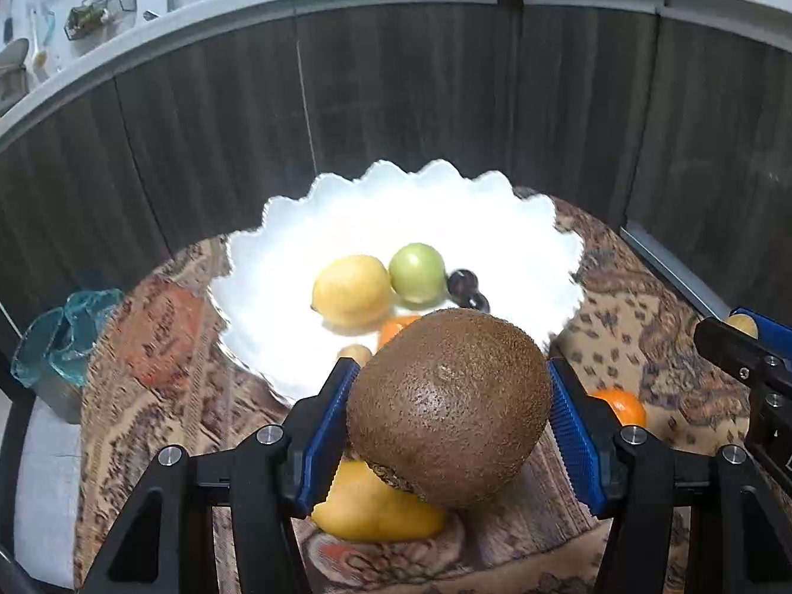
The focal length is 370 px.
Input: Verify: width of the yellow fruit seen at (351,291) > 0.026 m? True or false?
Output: true
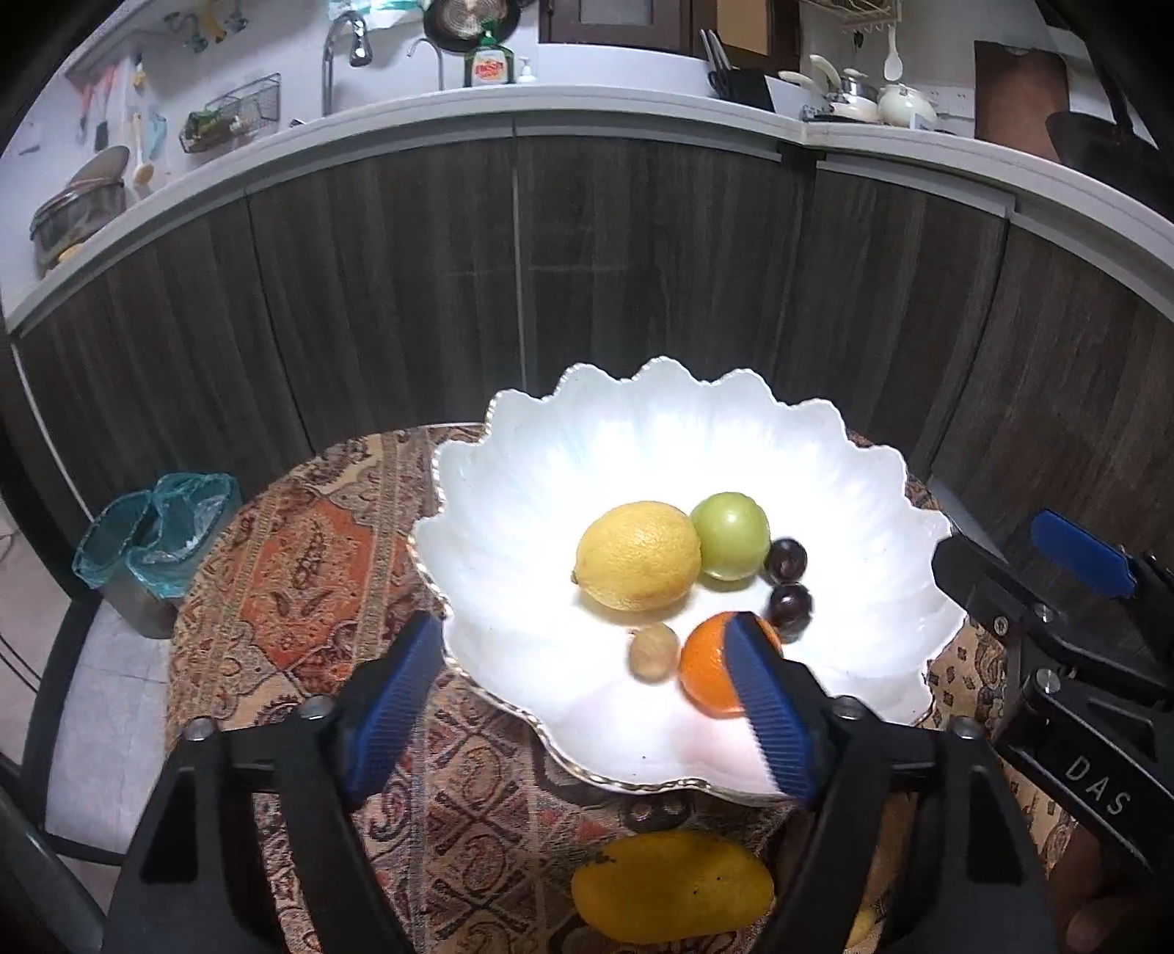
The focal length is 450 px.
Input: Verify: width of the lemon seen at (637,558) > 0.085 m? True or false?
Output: false
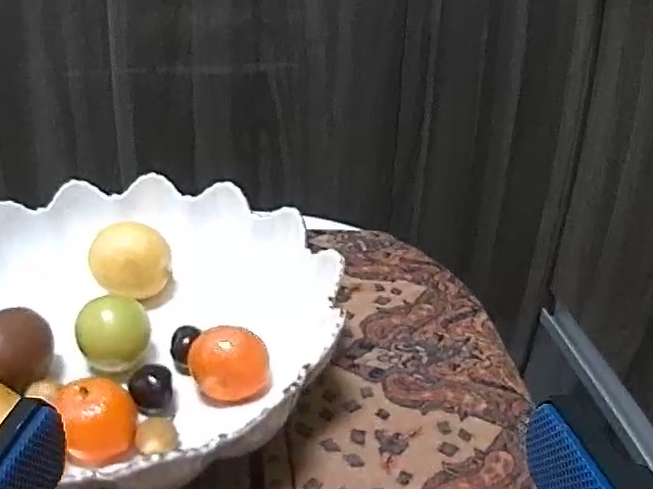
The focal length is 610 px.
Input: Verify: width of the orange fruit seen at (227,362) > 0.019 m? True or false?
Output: true
